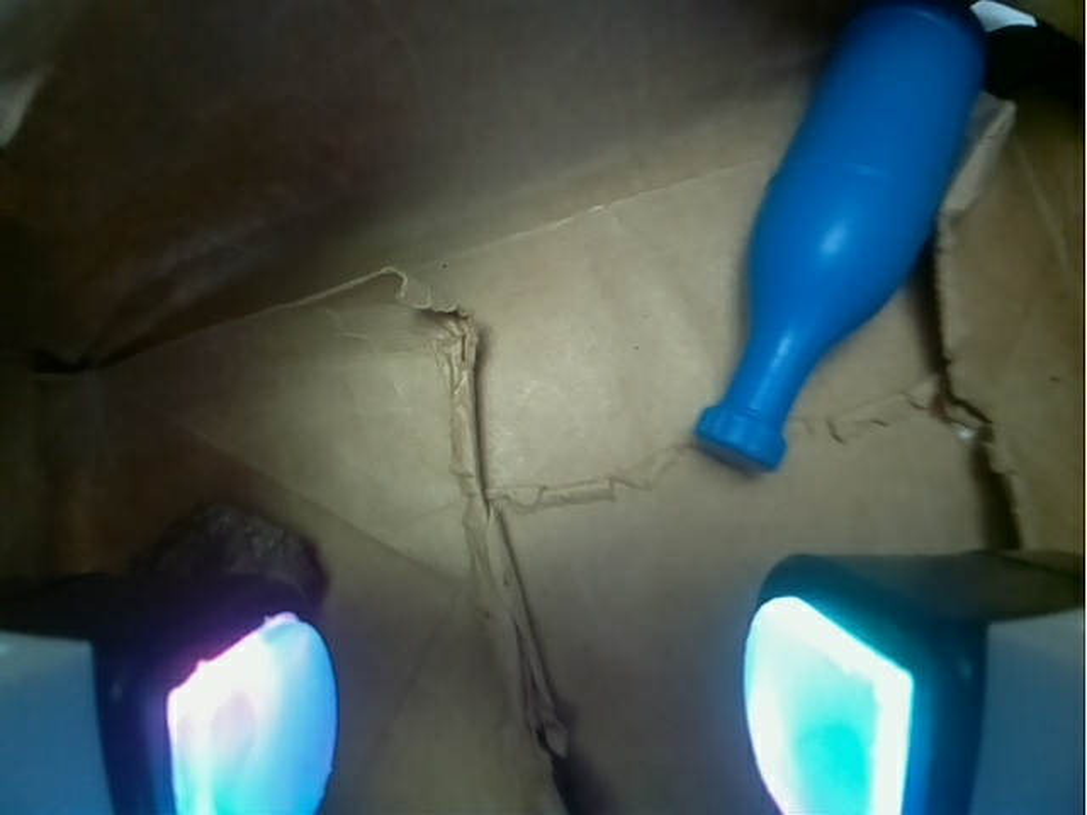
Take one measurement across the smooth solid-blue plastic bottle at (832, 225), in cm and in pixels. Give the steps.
True span ≈ 3.2 cm
Opposite edges: (766, 194), (913, 264)
Span in pixels = √((913 - 766)² + (264 - 194)²) = 163 px
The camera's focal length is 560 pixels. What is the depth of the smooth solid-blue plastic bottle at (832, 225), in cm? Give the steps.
Distance = focal length · true span / span in pixels = 560 · 3.2 / 163 = 11.0 cm
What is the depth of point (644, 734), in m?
0.117
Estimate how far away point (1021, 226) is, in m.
0.121
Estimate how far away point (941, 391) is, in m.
0.120
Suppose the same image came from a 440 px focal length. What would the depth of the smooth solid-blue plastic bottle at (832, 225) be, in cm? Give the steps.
Distance = focal length · true span / span in pixels = 440 · 3.2 / 163 = 8.6 cm
